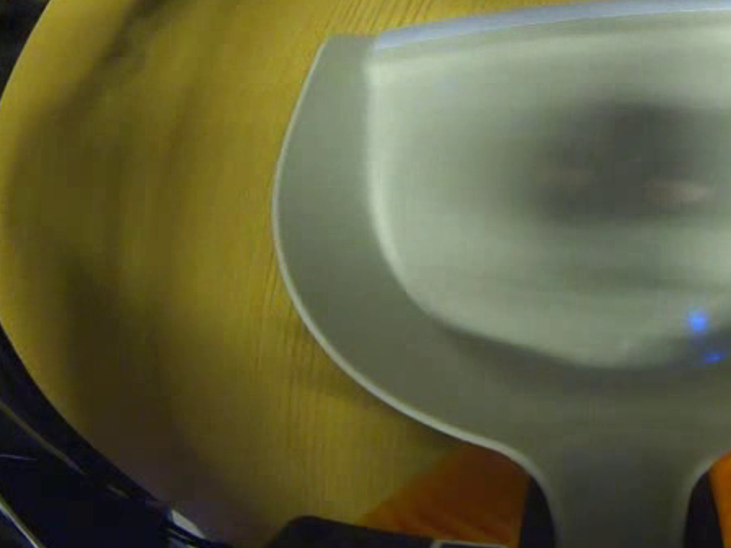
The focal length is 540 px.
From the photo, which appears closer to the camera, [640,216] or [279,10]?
[640,216]

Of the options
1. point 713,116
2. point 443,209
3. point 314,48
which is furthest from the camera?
point 314,48

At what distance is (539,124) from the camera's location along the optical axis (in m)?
0.150

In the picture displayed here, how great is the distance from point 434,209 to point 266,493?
0.166 metres

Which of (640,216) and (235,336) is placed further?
(235,336)

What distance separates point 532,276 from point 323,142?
0.087m

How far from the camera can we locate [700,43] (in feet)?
0.388

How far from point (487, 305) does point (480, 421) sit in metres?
0.045

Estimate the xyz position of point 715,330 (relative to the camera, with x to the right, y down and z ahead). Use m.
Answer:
(0.094, 0.021, 0.120)

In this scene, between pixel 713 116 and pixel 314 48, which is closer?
pixel 713 116

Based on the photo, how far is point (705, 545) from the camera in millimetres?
71

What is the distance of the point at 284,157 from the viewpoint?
17.0 cm

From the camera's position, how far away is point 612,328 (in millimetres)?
138

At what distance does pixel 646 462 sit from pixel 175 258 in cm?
22.8

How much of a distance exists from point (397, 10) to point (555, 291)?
0.149 metres

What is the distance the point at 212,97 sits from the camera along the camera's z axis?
0.834ft

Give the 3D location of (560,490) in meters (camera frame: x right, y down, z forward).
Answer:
(0.037, 0.056, 0.104)

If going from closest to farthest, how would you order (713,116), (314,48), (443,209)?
(713,116), (443,209), (314,48)

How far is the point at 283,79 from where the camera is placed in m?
0.228

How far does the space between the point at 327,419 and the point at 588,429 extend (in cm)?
11.1

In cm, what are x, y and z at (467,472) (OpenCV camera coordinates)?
(1.9, 5.5, 11.9)

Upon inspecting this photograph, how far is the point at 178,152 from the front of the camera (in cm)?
26.4

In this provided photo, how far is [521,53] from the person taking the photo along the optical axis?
15.1 cm
